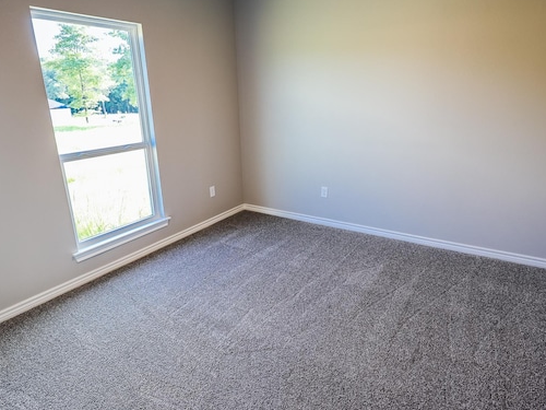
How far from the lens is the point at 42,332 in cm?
222

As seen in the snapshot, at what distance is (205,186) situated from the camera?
3815mm

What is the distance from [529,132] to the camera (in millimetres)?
2694

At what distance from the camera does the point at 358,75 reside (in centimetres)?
325

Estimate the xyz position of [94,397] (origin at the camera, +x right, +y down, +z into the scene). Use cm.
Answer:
(-89, 95, 175)

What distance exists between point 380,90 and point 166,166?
84.0 inches

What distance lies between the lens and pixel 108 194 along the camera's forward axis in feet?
9.76

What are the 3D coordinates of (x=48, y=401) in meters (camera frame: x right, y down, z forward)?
(-1.10, 0.96, 1.73)

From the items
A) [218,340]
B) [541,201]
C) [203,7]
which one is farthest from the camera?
[203,7]

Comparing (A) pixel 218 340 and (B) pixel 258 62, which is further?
(B) pixel 258 62

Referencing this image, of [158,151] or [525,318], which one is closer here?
[525,318]

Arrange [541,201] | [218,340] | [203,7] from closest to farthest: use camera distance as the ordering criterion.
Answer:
1. [218,340]
2. [541,201]
3. [203,7]

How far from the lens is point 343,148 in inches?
139

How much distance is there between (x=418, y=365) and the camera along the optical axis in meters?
1.90

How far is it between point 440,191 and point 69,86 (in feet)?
10.4

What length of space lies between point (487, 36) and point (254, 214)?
9.38ft

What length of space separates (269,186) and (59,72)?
7.83ft

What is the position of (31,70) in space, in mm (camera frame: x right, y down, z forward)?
(-1567, -872, 2216)

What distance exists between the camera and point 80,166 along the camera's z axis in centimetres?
269

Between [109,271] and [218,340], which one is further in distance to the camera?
[109,271]

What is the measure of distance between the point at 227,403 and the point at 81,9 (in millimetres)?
2715

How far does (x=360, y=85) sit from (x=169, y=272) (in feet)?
7.96

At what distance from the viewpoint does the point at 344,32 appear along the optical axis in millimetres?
3212
